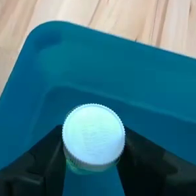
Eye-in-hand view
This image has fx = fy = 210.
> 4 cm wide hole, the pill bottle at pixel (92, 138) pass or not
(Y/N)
Y
